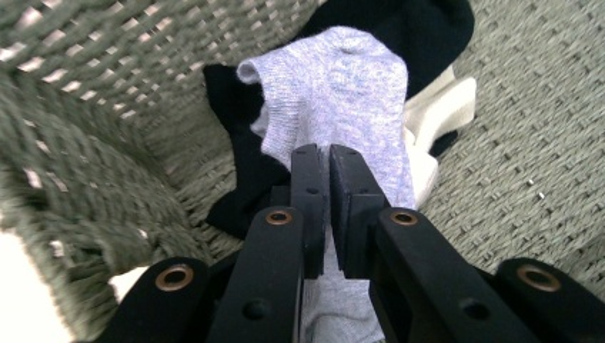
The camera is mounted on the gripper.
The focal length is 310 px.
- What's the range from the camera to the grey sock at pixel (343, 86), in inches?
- 5 inches
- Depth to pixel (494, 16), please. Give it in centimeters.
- 20 centimeters
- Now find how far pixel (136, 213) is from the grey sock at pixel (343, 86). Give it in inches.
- 4 inches
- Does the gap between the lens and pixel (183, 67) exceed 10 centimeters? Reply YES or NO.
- YES
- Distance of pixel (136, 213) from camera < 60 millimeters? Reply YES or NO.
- NO
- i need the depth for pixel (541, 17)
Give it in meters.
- 0.20 meters
